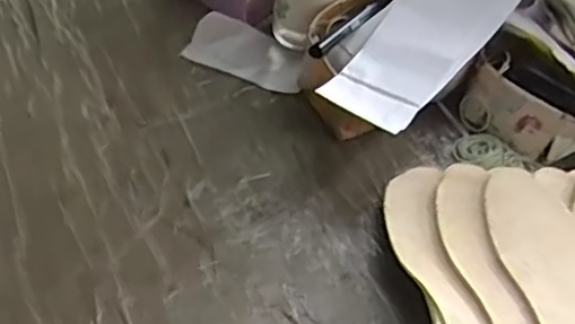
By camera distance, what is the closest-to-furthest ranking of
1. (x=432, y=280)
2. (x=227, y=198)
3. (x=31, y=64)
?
(x=432, y=280), (x=227, y=198), (x=31, y=64)

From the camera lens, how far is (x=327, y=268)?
653mm

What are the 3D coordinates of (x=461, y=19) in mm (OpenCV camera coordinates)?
(183, -153, 716)

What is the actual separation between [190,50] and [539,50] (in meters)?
0.386

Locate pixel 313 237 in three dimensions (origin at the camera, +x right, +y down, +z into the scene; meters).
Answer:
(0.025, 0.077, 0.676)

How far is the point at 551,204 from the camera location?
25.91 inches

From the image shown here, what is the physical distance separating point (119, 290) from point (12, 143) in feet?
0.707

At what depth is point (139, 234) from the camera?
646mm

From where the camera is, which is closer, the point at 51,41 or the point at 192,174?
the point at 192,174

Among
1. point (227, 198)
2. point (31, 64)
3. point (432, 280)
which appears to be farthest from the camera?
point (31, 64)

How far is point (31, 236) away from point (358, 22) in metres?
0.422

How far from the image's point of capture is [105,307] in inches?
23.44

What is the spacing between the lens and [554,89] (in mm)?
731

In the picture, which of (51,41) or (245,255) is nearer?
(245,255)

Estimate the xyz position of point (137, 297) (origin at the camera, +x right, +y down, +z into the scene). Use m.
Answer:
(-0.143, 0.128, 0.605)

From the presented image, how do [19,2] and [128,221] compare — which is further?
[19,2]

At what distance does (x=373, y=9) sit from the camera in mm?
751

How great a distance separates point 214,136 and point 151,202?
0.112 metres

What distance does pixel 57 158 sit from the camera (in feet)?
2.236

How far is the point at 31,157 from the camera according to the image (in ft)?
2.224

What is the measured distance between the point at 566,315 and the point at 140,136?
0.445 m

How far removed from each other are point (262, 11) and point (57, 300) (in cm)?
42.8

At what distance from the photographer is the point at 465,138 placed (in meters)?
0.762
